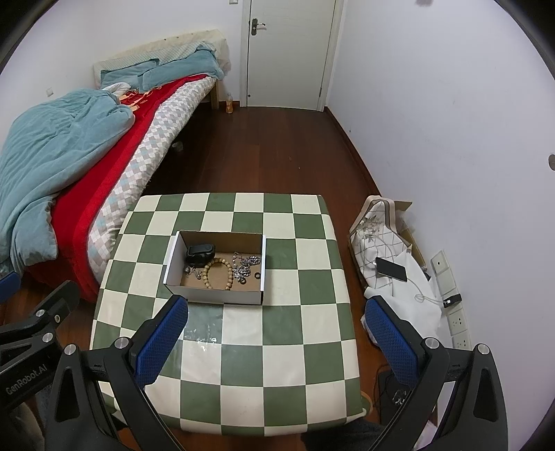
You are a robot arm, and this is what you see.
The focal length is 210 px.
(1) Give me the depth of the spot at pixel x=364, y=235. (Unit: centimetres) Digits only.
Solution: 82.5
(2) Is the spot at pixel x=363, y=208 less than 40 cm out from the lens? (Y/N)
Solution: N.
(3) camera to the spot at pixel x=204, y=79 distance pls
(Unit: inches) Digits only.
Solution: 51.2
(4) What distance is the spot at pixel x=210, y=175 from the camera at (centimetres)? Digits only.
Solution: 130.6
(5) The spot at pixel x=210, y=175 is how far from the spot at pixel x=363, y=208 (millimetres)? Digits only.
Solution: 956
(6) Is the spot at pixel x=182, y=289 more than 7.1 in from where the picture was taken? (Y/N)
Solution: Y.
